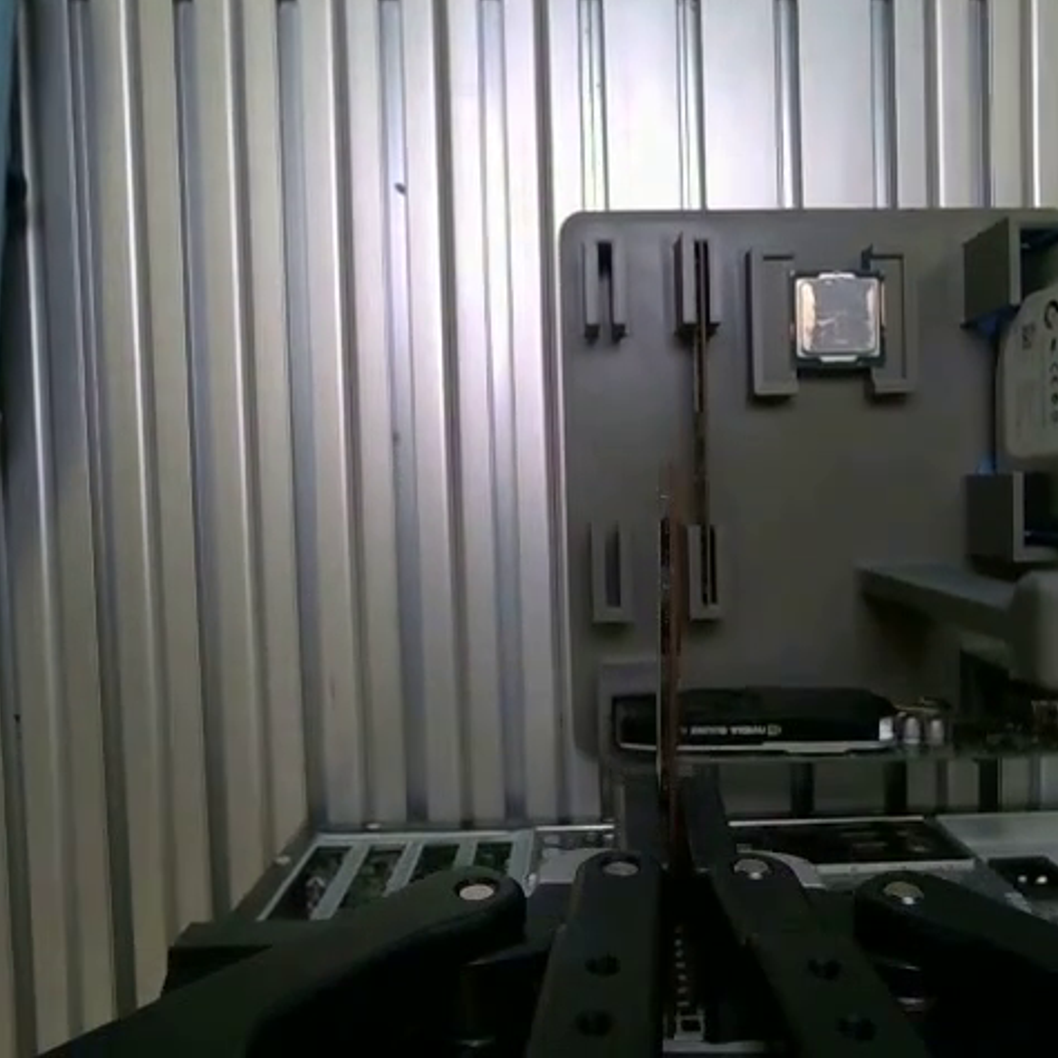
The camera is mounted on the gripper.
[request] Camera distance of the small square silver processor chip at (838, 331)? (Unit: inches)
[reply] approx. 13.1 in
[request] Let's figure out how wide the small square silver processor chip at (838, 331) is. (Unit: inches)
[reply] approx. 1.3 in
